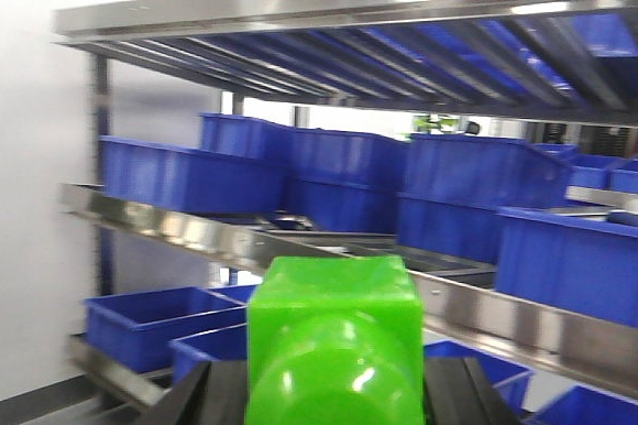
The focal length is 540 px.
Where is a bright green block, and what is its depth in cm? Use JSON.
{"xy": [331, 385], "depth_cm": 8.7}
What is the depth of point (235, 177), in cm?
168.8
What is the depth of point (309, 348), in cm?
9.1
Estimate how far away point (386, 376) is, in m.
0.09
